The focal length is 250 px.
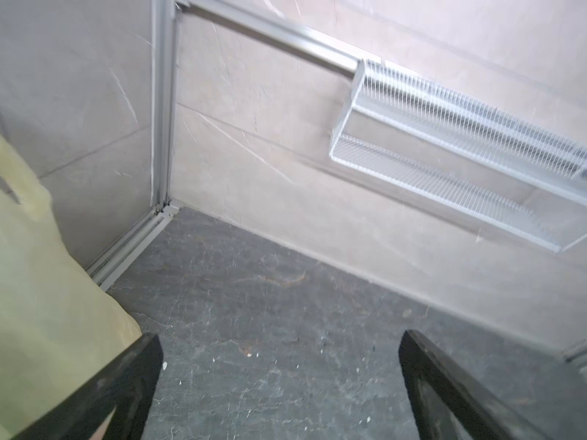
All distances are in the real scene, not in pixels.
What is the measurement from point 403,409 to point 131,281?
526mm

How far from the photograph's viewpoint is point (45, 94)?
0.931ft

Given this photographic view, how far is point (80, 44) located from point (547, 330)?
1137 mm

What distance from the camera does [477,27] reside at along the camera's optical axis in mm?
386

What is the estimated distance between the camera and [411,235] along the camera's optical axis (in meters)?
0.604

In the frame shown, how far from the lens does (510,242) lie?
58.0 cm

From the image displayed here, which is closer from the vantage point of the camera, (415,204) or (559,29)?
(559,29)

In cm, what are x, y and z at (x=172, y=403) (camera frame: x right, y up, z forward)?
(-16.8, -23.6, 34.1)

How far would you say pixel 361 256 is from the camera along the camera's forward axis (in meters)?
0.659

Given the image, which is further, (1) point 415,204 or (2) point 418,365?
(1) point 415,204

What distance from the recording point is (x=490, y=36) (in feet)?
1.280

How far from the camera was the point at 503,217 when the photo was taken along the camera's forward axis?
444 mm

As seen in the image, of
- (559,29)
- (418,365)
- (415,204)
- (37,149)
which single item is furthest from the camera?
(415,204)

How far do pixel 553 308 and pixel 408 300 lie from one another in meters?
0.355

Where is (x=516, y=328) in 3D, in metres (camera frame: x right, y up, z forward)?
(0.596, -0.271, 0.706)

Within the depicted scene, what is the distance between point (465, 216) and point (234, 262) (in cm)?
51.7

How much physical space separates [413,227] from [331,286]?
0.757 feet

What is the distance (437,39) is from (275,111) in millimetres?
292

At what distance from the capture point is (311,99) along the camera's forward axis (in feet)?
1.562

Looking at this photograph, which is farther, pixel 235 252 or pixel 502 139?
pixel 235 252

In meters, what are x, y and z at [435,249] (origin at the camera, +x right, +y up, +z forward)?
(0.340, -0.066, 0.616)

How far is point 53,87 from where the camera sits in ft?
0.948

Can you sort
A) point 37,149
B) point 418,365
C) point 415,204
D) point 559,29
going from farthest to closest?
1. point 415,204
2. point 559,29
3. point 37,149
4. point 418,365
